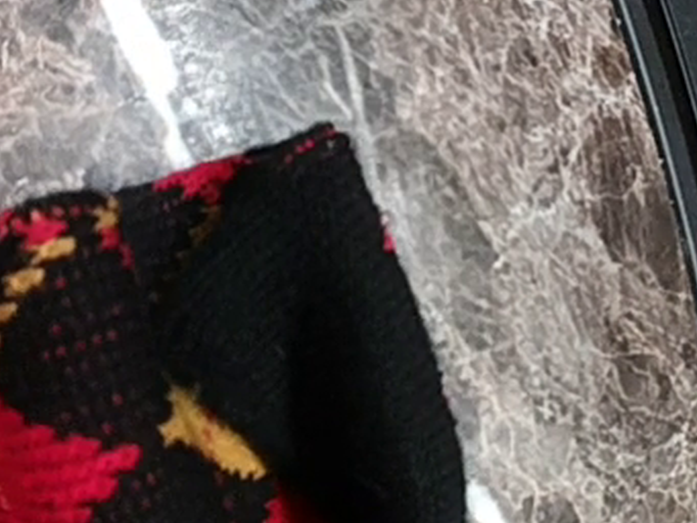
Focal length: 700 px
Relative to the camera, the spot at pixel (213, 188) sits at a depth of 83 millimeters.
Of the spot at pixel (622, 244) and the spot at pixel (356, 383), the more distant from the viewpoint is the spot at pixel (622, 244).
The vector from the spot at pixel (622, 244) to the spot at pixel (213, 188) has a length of 84 millimeters.
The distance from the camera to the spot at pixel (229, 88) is 91 millimeters.
